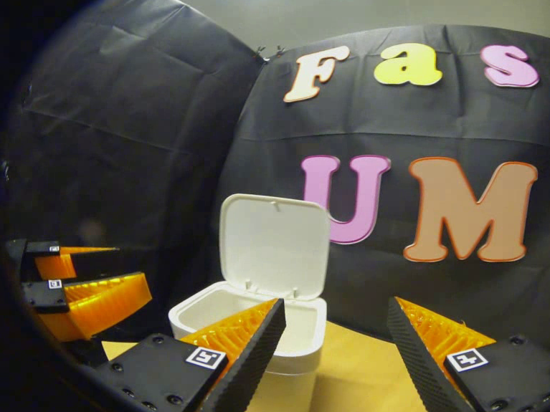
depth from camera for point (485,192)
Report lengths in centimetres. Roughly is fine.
42cm
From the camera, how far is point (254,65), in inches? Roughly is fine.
43in
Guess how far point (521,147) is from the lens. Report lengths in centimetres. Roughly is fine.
33cm
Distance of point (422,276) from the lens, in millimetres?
518mm
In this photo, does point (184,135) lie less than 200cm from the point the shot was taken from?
Yes
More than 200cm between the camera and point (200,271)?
No
